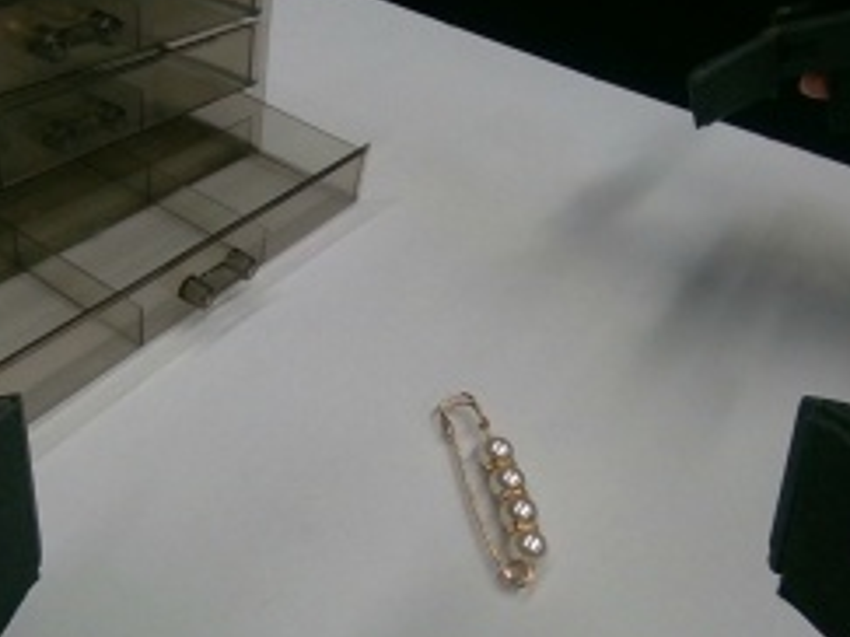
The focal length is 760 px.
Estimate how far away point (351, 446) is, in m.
0.257
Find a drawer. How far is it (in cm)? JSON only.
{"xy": [5, 299], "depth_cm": 28.4}
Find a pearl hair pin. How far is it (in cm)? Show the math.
Position in the image: (519, 530)
Endpoints: (467, 500), (522, 479)
Size in the image = sqrt((522 - 467)^2 + (500 - 479)^2) = 59 px
Real size: about 1.9 cm
Distance = focal length * real size / size in the image = 760 * 1.9 / 59 = 24.5 cm
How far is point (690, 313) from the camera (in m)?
0.344
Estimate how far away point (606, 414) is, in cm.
28.7
